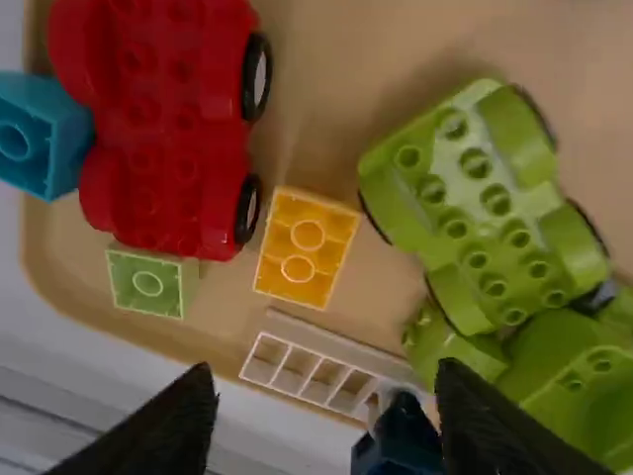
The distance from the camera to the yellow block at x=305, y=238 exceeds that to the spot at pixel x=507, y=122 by 3 centimetres.
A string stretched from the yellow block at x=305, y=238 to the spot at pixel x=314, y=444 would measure 18 centimetres.
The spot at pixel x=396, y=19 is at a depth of 13 centimetres.
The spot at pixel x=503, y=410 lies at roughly 7 centimetres from the camera.
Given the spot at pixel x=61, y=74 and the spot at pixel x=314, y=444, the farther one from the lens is the spot at pixel x=314, y=444.
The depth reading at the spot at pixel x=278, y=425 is 25 centimetres.
